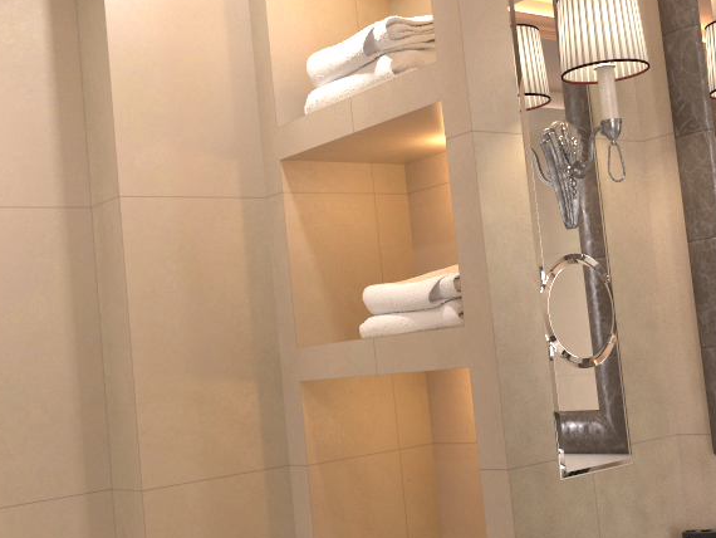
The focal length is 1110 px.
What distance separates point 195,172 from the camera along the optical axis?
262 centimetres

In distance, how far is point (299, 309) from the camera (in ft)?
8.68

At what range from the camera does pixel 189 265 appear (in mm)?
2581

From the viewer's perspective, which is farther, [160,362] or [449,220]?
[449,220]

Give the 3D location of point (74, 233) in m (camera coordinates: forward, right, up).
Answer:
(2.60, -0.64, 0.08)

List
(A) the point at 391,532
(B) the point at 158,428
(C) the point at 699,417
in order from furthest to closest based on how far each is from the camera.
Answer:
1. (A) the point at 391,532
2. (B) the point at 158,428
3. (C) the point at 699,417

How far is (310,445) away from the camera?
8.60 feet

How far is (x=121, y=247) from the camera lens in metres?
2.50

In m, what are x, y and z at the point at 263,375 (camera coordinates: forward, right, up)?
(2.66, -0.22, -0.25)

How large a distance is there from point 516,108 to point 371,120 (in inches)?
13.3

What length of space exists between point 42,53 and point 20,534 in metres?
1.06

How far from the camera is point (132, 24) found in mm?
2572

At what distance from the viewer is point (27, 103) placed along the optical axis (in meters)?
2.57

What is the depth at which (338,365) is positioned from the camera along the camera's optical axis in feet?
8.18

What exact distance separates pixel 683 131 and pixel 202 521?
1.35m

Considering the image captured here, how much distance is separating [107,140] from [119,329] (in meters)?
0.42

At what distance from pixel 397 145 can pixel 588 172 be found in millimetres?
563

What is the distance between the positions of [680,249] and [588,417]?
0.43 metres

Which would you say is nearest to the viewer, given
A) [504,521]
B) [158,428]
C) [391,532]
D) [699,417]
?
[504,521]

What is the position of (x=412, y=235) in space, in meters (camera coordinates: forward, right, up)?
(2.86, 0.14, 0.09)

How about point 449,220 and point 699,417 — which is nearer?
point 699,417

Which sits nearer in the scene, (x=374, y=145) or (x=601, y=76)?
(x=601, y=76)

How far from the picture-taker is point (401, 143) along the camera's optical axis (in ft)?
8.51
